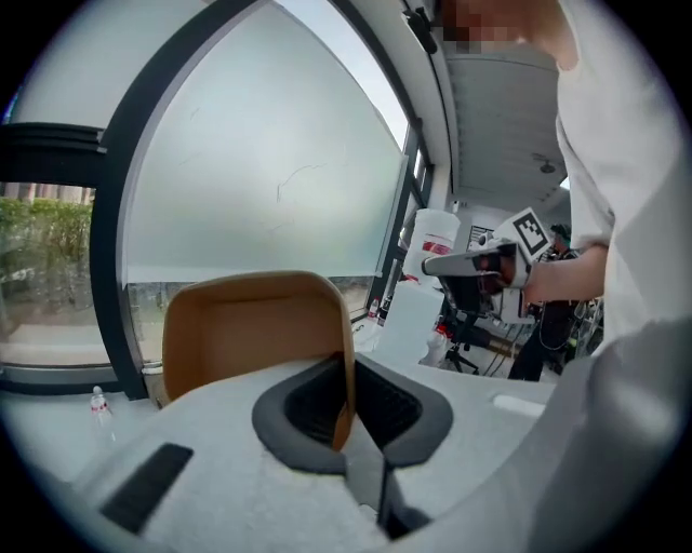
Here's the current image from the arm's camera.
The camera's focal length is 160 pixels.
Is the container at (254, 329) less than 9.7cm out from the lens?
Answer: no
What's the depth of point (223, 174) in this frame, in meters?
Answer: It's about 0.416m away.
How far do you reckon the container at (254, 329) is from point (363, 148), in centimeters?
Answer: Around 119.3cm, point to point.
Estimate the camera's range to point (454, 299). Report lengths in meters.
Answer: Depth: 0.218m.
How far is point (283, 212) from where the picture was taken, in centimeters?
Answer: I'd say 65.0cm.
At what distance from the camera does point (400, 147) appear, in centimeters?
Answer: 134.6cm from the camera.
